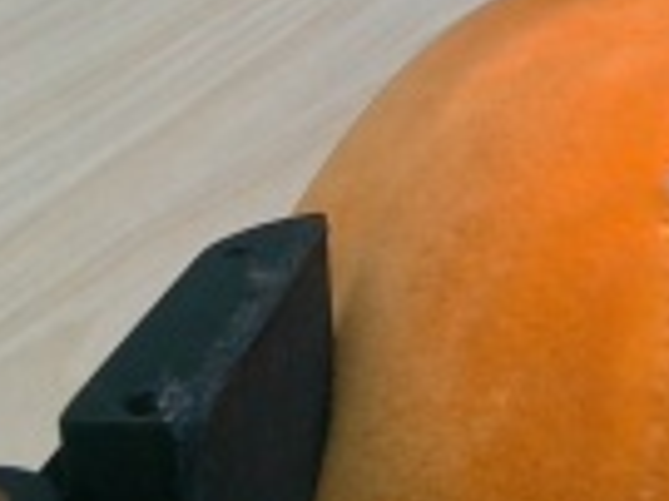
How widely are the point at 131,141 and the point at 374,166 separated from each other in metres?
0.150

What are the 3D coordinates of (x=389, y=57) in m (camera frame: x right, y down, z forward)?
(0.014, -0.047, 0.262)

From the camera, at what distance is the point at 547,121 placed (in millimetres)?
89

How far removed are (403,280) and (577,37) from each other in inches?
1.12

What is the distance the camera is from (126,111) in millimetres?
260

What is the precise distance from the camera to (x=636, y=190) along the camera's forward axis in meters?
0.081

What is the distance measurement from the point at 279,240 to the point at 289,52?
18.3 centimetres

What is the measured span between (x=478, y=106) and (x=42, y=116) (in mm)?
184

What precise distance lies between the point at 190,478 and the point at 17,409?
142 millimetres

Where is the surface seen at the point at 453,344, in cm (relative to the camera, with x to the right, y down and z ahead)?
(0.9, 0.7, 8.4)

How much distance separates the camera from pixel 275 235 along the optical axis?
9.4 cm

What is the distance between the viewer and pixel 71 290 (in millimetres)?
222

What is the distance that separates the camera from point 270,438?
8.0cm

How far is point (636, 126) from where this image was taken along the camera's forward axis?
85mm

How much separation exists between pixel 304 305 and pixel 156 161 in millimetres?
164

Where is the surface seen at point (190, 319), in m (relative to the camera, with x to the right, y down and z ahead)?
(-0.010, 0.005, 0.081)

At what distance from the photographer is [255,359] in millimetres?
77

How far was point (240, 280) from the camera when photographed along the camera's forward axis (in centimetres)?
8.6
